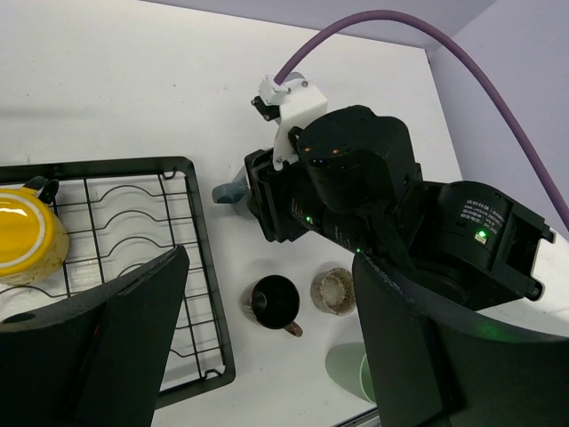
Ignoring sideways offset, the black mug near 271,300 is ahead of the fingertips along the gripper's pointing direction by 13.9 cm.
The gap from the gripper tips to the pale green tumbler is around 39.1 cm.
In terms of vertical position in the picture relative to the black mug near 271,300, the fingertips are further up.
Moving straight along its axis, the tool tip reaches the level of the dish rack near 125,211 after 21.1 cm.
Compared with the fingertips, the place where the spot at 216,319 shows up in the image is lower.
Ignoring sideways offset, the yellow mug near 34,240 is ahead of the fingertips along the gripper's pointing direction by 10.2 cm.
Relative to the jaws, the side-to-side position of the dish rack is 20.4 cm left.
